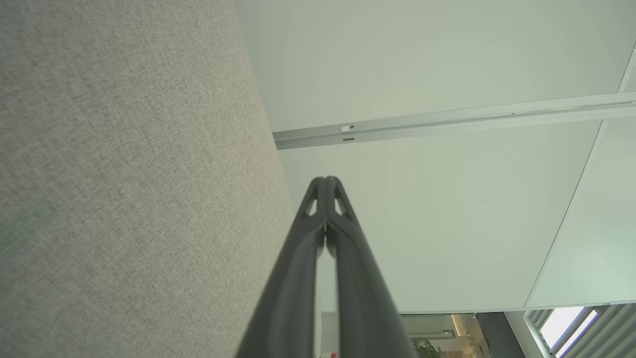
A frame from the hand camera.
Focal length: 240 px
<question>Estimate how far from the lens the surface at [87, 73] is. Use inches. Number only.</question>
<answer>5.1</answer>
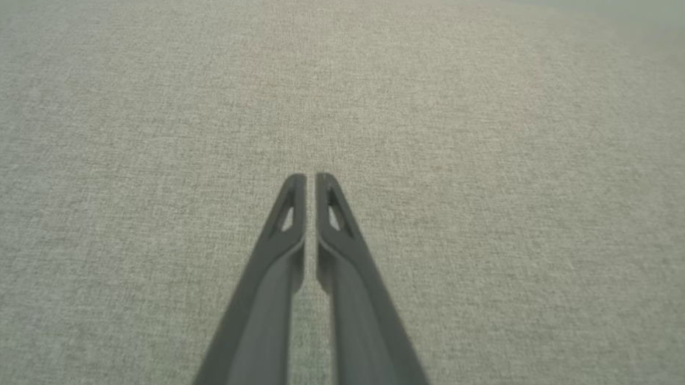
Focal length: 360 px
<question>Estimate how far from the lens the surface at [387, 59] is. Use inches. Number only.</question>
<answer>10.0</answer>
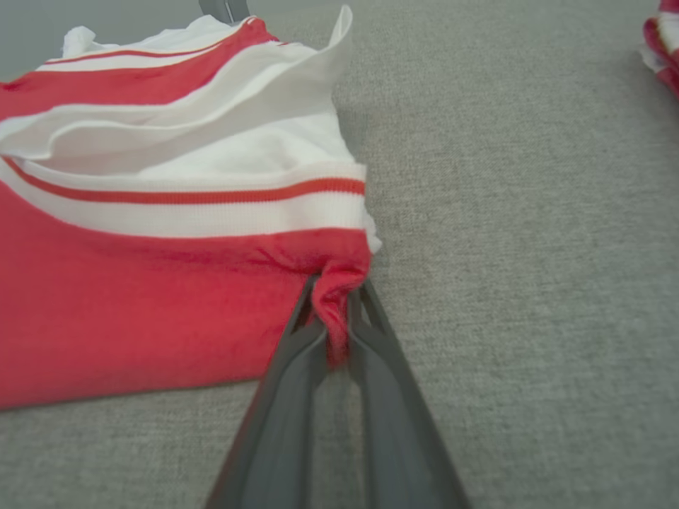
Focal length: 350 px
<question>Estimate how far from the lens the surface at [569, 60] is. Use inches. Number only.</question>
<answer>6.7</answer>
